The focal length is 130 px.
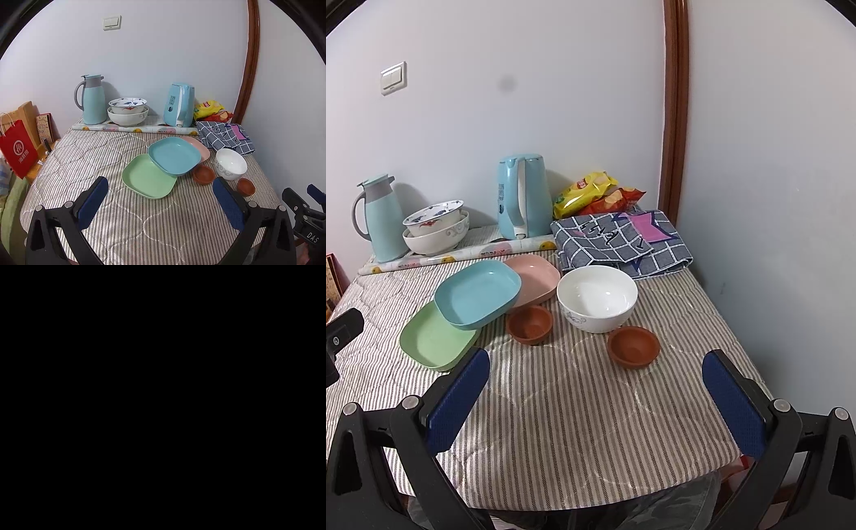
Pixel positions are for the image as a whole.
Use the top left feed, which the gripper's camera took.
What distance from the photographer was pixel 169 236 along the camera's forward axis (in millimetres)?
220

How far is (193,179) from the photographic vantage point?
361 millimetres

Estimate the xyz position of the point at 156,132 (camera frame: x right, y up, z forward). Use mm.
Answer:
(-18, 40, 532)

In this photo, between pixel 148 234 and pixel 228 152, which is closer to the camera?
pixel 148 234

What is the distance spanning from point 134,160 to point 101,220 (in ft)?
0.656

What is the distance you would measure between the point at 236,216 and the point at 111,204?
11.35 inches

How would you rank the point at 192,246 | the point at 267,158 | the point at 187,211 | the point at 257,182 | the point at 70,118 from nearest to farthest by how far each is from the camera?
the point at 192,246
the point at 187,211
the point at 257,182
the point at 267,158
the point at 70,118

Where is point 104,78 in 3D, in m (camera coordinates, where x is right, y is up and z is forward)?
(-0.298, 0.330, 0.552)

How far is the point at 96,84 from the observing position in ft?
1.546

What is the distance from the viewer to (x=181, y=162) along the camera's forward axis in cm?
35.9

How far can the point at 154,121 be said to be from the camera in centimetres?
63.3

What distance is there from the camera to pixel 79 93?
0.564 m

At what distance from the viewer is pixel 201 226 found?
0.241 meters

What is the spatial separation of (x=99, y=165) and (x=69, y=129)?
316 millimetres

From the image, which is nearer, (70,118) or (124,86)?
(124,86)

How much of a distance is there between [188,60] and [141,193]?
25.01 inches

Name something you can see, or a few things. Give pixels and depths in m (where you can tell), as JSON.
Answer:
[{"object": "green plate", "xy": [148, 177], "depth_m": 0.347}, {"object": "blue kettle", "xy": [180, 108], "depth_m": 0.480}, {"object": "blue plate", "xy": [174, 155], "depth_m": 0.383}, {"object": "red paper bag", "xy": [17, 149]}, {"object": "pink plate", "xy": [201, 146]}, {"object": "folded checked cloth", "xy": [226, 136], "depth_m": 0.514}]

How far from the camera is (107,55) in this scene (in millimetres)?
481
